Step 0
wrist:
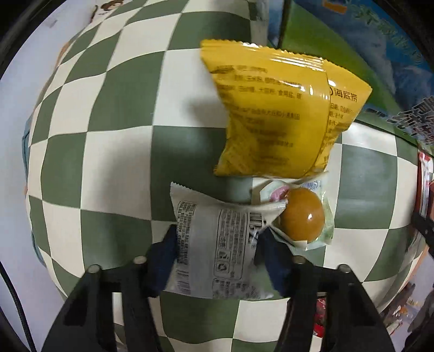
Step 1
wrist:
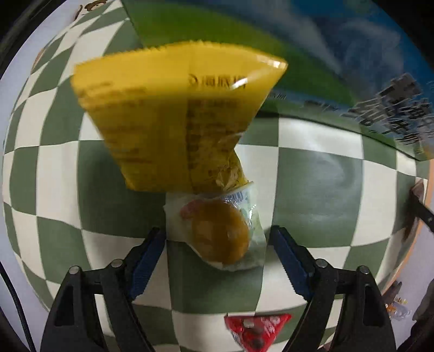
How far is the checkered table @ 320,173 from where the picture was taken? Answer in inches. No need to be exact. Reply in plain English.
The range from the camera to the checkered table @ 320,173 is 4 inches.
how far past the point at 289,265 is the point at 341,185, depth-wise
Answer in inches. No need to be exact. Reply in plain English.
Relative to the point at 289,265, the point at 341,185 is further back by 1 inch.
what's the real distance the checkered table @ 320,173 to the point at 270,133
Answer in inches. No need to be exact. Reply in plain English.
distance from the checkered table @ 320,173 to the point at 270,133 is roughly 2 inches
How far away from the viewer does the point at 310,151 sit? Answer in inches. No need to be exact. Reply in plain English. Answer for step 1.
Along the camera's viewing axis, the point at 310,151 is 4 inches out.
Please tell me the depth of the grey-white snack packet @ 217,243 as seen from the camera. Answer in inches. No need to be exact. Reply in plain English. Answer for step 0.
Looking through the camera, the grey-white snack packet @ 217,243 is about 4 inches away.
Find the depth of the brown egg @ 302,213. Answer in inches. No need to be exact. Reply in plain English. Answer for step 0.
The brown egg @ 302,213 has a depth from the camera of 4 inches.
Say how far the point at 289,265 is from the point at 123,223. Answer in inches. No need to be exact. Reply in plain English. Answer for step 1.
A string stretched from the point at 289,265 to the point at 123,223 would measure 5 inches.
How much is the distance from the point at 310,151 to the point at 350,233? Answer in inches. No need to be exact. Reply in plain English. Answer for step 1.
The 3D distance between the point at 310,151 and the point at 350,233 comes to 3 inches.
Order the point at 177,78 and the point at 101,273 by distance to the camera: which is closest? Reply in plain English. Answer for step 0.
Of the point at 177,78 and the point at 101,273, nearest the camera position is the point at 101,273.
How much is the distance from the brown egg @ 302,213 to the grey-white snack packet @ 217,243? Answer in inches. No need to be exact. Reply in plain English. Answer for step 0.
Measured point to point, the brown egg @ 302,213 and the grey-white snack packet @ 217,243 are 2 inches apart.
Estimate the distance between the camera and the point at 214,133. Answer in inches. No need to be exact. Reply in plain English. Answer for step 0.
The z-distance from the camera to the point at 214,133 is 5 inches.
